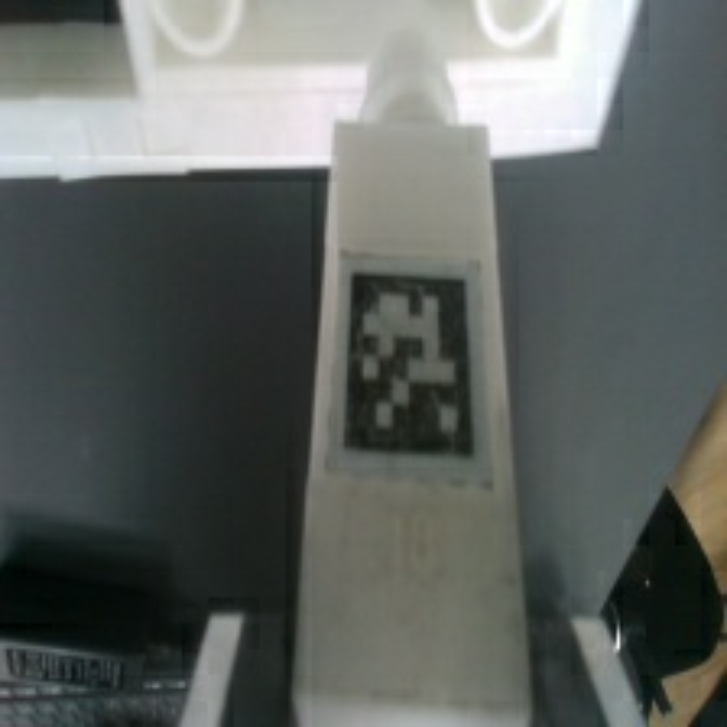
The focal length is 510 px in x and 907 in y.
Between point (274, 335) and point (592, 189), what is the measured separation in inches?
6.74

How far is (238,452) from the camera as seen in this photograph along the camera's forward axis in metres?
0.329

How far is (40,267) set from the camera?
260mm

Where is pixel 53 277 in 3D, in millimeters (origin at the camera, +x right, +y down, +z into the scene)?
(-161, -23, 263)

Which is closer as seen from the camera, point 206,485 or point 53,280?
point 53,280

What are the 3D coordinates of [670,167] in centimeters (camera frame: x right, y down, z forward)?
(14.8, -5.3, 25.3)

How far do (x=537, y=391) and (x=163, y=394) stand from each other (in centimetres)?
22.5

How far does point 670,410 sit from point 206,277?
287mm

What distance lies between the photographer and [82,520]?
0.354 meters

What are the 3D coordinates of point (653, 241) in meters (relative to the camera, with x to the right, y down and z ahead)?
(0.150, -0.034, 0.271)

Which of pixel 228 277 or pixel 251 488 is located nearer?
pixel 228 277

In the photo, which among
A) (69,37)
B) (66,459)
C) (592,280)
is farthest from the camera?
(66,459)

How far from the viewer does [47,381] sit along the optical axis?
295 millimetres

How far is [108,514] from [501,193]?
0.283m

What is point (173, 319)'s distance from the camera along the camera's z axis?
0.913 ft

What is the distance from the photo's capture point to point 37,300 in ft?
0.882

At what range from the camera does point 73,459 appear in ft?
1.068

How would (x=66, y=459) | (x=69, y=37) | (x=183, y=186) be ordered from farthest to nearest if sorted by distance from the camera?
(x=66, y=459) > (x=183, y=186) > (x=69, y=37)

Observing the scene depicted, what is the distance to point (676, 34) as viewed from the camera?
8.83 inches

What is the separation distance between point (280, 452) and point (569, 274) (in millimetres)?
183

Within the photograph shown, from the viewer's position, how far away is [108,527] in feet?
1.179

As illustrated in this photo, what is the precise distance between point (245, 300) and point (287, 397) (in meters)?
0.049

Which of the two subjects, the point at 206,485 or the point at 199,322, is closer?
the point at 199,322
